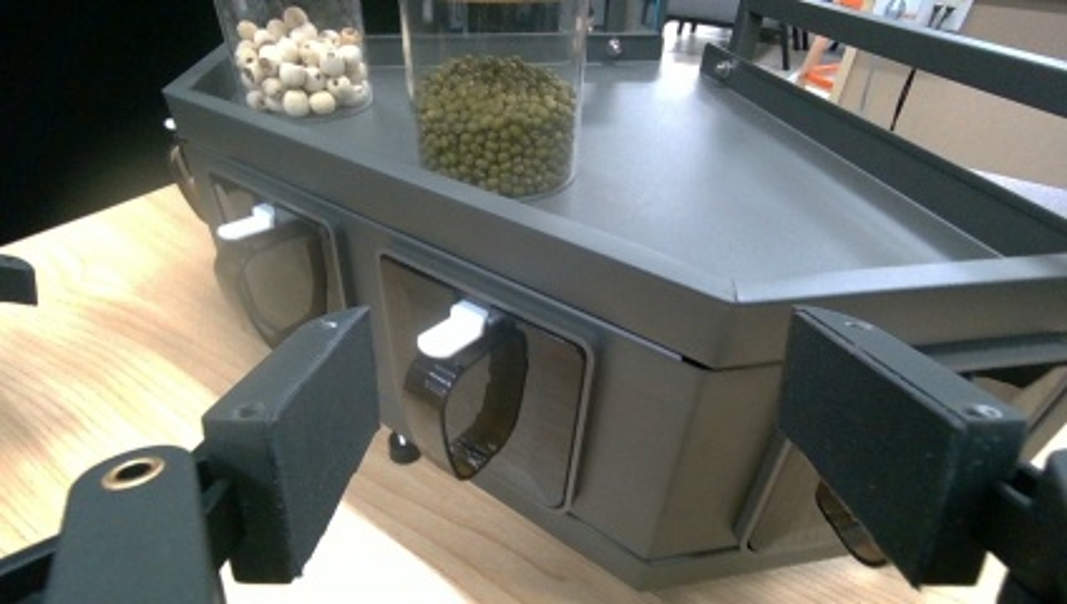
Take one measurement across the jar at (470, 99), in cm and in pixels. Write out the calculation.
True span ≈ 5.9 cm
Opposite edges: (411, 99), (580, 99)
Apparent span = 580 - 411 = 169 px
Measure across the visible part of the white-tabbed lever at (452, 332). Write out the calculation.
True span ≈ 2.2 cm
Opposite edges: (427, 354), (483, 307)
Apparent span = √((483 - 427)² + (354 - 307)²) = 73 px
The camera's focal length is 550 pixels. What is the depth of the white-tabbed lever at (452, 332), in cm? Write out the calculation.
Depth = focal length × true span / apparent span = 550 × 2.2 / 73 = 16.6 cm
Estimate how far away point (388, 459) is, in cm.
25.5
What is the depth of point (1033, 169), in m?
1.214
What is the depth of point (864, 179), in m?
0.230
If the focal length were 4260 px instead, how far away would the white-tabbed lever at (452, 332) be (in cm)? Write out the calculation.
Depth = focal length × true span / apparent span = 4260 × 2.2 / 73 = 128.4 cm
